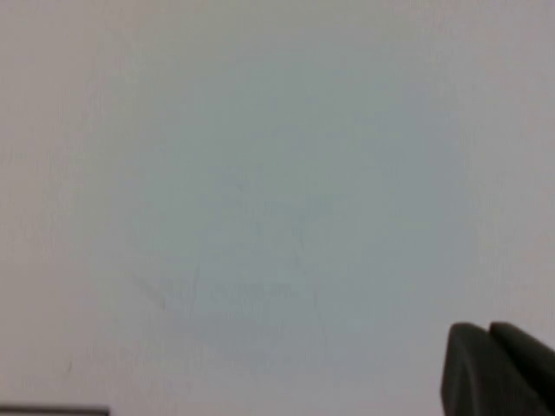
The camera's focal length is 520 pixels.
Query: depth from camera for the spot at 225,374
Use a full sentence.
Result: The camera is separated from the spot at 225,374 by 54.8 cm.
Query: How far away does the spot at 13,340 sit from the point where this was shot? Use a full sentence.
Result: Measured from the camera, the spot at 13,340 is 55.1 cm away.
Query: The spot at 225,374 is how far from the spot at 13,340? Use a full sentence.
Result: Going straight from the spot at 13,340 to the spot at 225,374 covers 22.3 cm.
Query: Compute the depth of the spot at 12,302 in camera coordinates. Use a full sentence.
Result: The spot at 12,302 appears at a camera distance of 54.6 cm.
